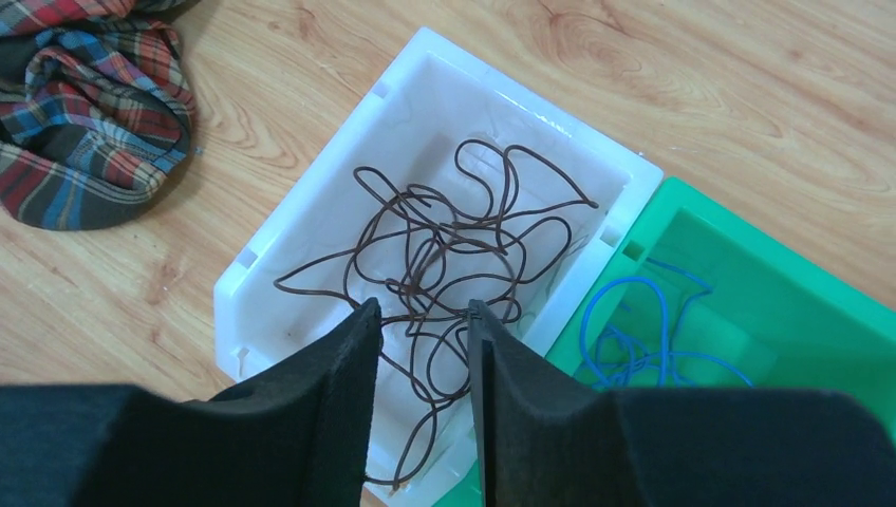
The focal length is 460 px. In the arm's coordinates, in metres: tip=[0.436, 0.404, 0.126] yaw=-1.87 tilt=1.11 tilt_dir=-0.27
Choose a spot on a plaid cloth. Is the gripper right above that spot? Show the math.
Plaid cloth: pixel (97, 108)
Where the gripper would land: (441, 330)
Error right in the image ≈ -0.192 m
Error up in the image ≈ 0.120 m
Image right, in the arm's axes = (cos(yaw), sin(yaw)) = (cos(-1.87), sin(-1.87)) = (-0.295, -0.956)
Image up, in the arm's axes = (-sin(yaw), cos(yaw)) = (0.956, -0.295)
Move = error right × image right + error up × image up = -0.192 × (-0.295, -0.956) + 0.120 × (0.956, -0.295) = (0.171, 0.148) m
New position = tip + move = (0.436, 0.404) + (0.171, 0.148) = (0.607, 0.552) m
Length of the move = √(0.171² + 0.148²) = 0.226 m
Lined up (within 0.02 m)? 0.226 ≥ 0.02, so no
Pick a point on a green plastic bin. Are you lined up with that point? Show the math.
Green plastic bin: pixel (785, 322)
Where the gripper would land: (441, 330)
Error right in the image ≈ 0.154 m
Error up in the image ≈ 0.000 m
Image right, in the arm's axes = (cos(yaw), sin(yaw)) = (cos(-1.87), sin(-1.87)) = (-0.295, -0.956)
Image up, in the arm's axes = (-sin(yaw), cos(yaw)) = (0.956, -0.295)
Move = error right × image right + error up × image up = 0.154 × (-0.295, -0.956) + 0.000 × (0.956, -0.295) = (-0.045, -0.147) m
New position = tip + move = (0.436, 0.404) + (-0.045, -0.147) = (0.391, 0.257) m
Length of the move = √((-0.045)² + (-0.147)²) = 0.154 m
Lined up (within 0.02 m)? 0.154 ≥ 0.02, so no
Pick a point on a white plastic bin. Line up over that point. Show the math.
White plastic bin: pixel (440, 100)
Where the gripper would land: (441, 330)
Error right in the image ≈ 0.002 m
Error up in the image ≈ 0.106 m
Image right, in the arm's axes = (cos(yaw), sin(yaw)) = (cos(-1.87), sin(-1.87)) = (-0.295, -0.956)
Image up, in the arm's axes = (-sin(yaw), cos(yaw)) = (0.956, -0.295)
Move = error right × image right + error up × image up = 0.002 × (-0.295, -0.956) + 0.106 × (0.956, -0.295) = (0.101, -0.033) m
New position = tip + move = (0.436, 0.404) + (0.101, -0.033) = (0.537, 0.371) m
Length of the move = √(0.101² + (-0.033)²) = 0.106 m
Lined up before the move (within 0.02 m)? 0.106 ≥ 0.02, so no
